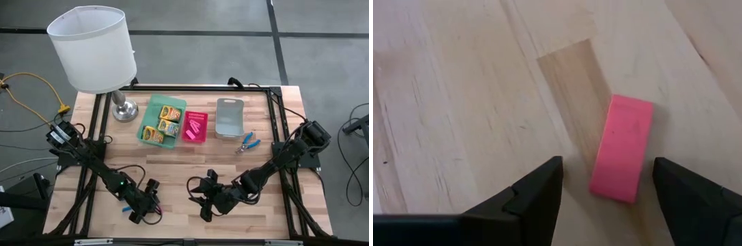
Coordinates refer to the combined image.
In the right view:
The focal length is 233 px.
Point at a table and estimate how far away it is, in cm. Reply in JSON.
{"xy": [464, 108], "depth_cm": 11.4}
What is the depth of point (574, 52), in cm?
12.2
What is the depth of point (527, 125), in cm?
11.2
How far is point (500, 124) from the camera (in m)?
0.11
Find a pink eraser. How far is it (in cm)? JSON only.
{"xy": [622, 148], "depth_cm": 10.5}
